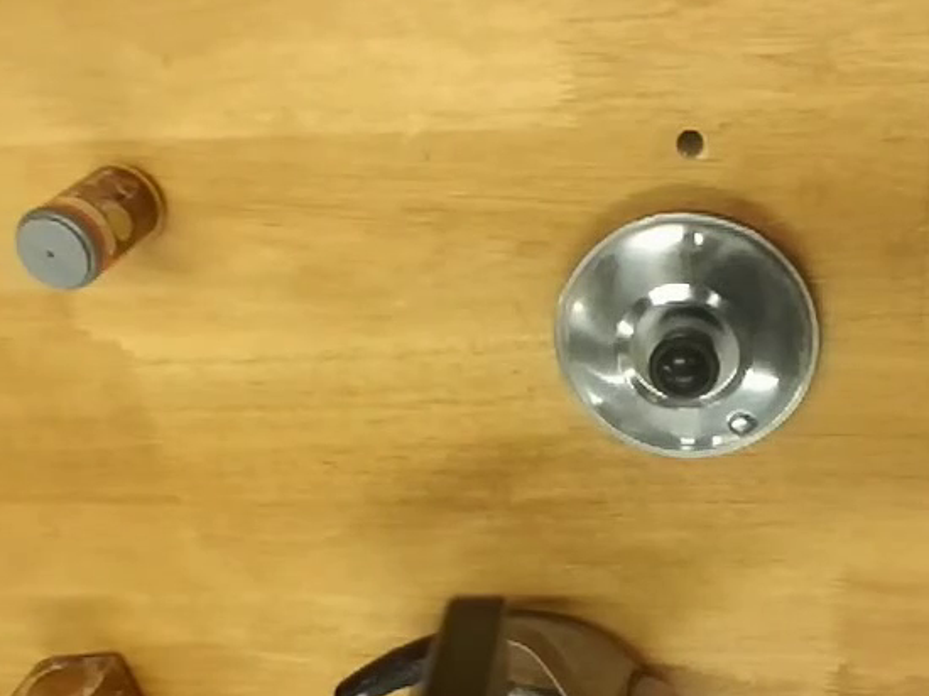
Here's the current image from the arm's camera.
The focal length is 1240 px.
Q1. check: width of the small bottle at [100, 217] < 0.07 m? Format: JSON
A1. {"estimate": true}

